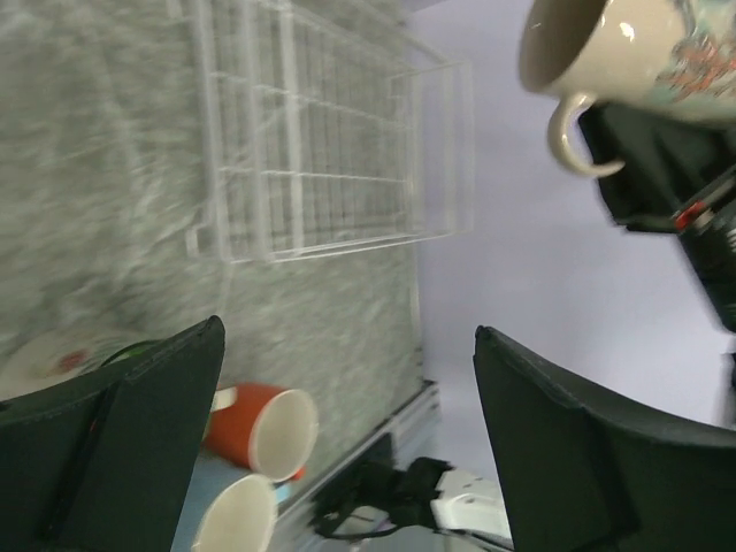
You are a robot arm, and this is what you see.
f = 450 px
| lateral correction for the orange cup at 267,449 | left |
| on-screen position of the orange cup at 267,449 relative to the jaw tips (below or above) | below |
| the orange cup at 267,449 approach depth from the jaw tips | 66 millimeters |
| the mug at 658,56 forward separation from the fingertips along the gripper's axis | 169 millimeters |
